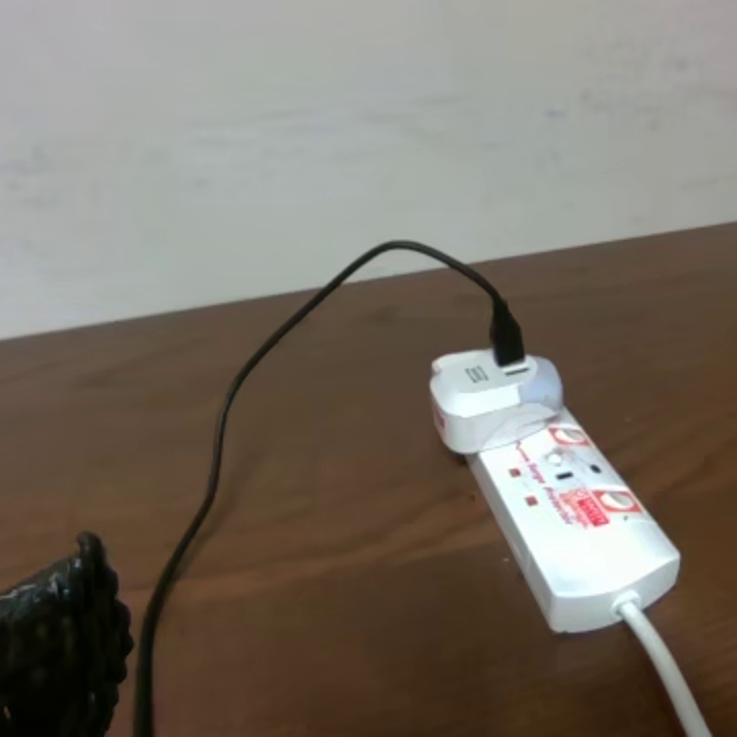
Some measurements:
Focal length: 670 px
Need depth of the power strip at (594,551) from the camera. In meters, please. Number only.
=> 0.286
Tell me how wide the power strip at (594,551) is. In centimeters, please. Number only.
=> 6.2
